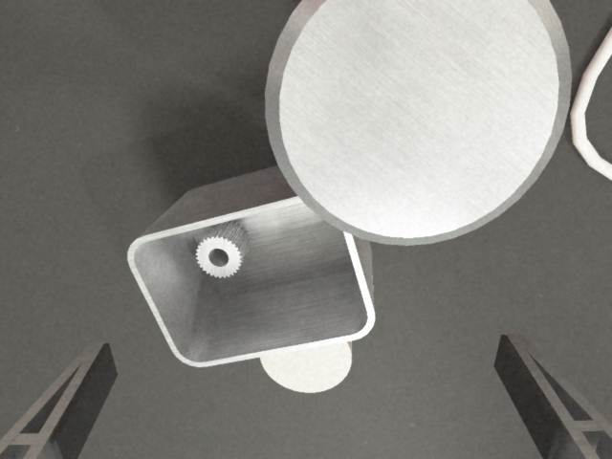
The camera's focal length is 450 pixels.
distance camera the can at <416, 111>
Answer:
96 mm
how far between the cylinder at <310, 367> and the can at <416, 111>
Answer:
189 mm
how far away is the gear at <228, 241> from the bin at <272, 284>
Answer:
46 mm
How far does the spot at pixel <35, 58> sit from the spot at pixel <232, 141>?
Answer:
105 mm
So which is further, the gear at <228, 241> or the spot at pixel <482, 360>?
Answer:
the spot at pixel <482, 360>
